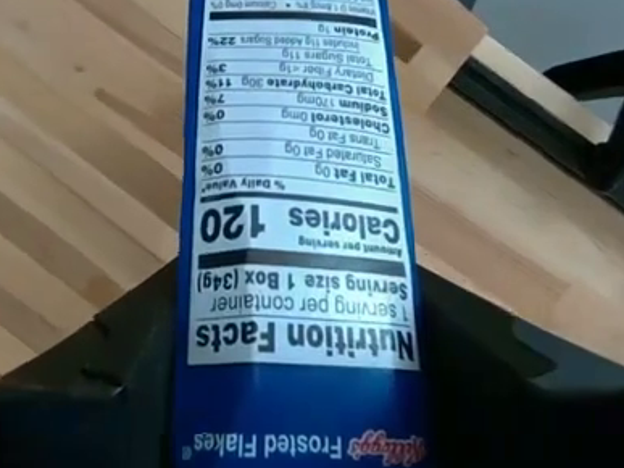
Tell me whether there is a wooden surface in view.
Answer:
Yes, there is.
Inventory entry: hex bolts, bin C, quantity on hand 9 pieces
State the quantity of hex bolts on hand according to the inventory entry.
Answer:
There are 9 pieces on hand.
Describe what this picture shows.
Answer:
A small cereal box with an upside-down printed label is seen close up above a striped wooden surface, with dark gripper parts near the bottom edge.
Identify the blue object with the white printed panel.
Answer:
It is a small box of Kellogg's Frosted Flakes.
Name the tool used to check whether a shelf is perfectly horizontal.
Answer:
A spirit level.
you're the gripper. is the blue box @ (291, 199) less than 3 inches from your fingertips?
Answer:
yep
